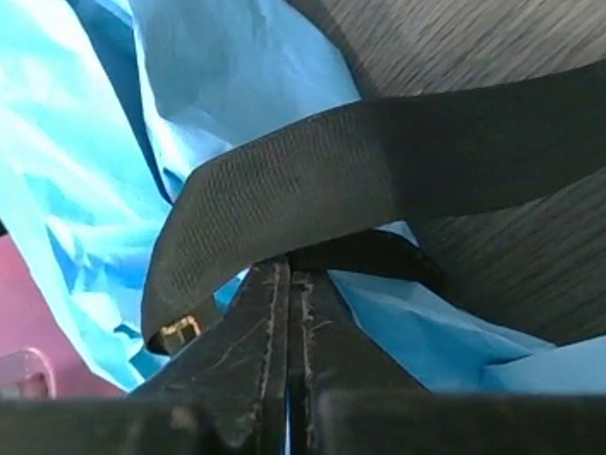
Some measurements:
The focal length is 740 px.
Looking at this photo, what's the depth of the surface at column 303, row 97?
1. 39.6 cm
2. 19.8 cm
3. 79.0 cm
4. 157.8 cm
2.
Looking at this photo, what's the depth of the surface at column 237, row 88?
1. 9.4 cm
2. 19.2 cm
2.
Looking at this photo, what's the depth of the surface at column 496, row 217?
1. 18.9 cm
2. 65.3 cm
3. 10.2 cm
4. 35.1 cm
1.
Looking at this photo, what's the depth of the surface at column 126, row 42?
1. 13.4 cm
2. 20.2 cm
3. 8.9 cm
2.
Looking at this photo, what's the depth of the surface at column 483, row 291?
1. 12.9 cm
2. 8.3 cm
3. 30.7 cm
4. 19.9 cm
4.
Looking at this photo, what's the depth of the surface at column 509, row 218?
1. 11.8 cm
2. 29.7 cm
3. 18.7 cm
3.
